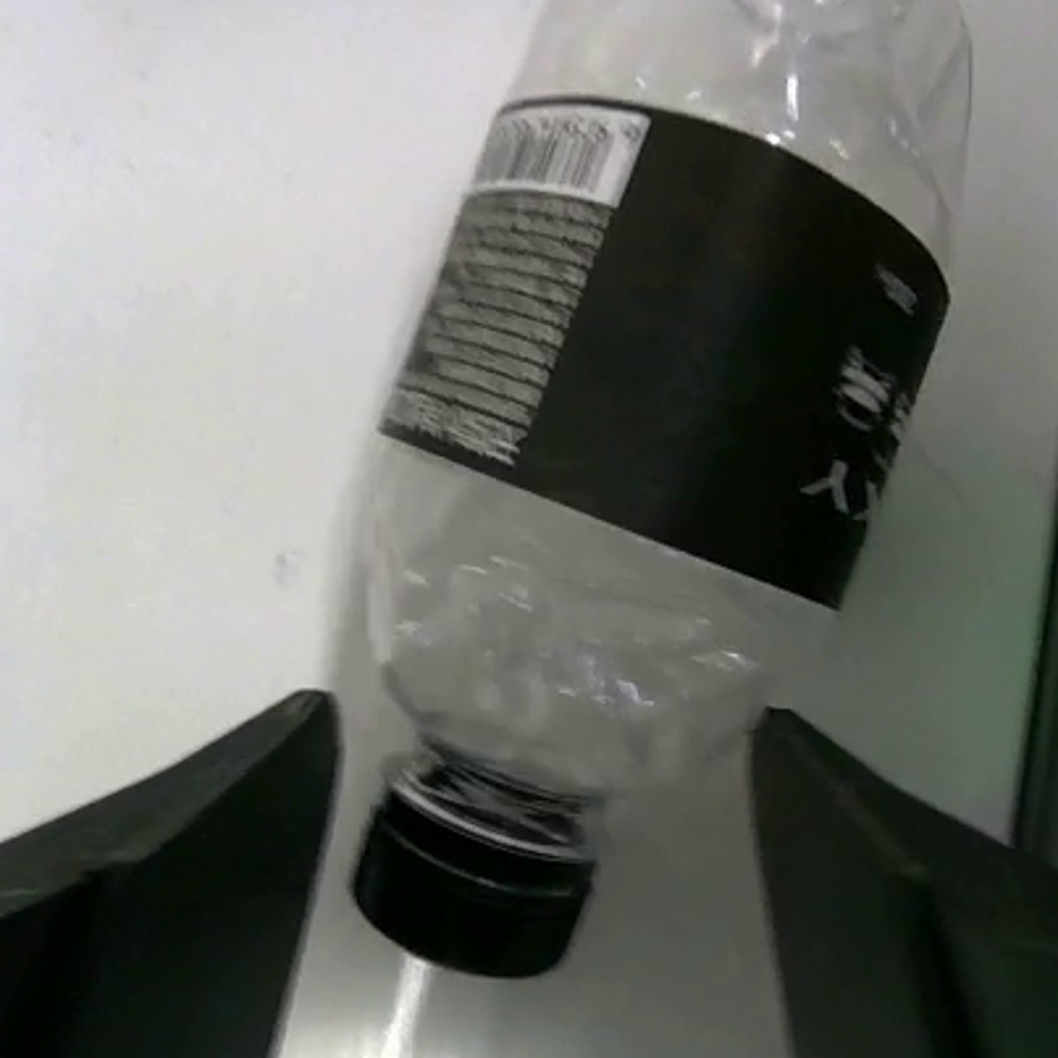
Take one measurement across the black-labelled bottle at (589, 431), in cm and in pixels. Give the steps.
Physical span ≈ 5.9 cm
Edges: (404, 364), (865, 533)
Apparent span = sqrt((865 - 404)^2 + (533 - 364)^2) = 491 px
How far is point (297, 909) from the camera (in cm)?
13.3
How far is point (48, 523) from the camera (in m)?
0.169
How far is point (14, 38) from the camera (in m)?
0.178
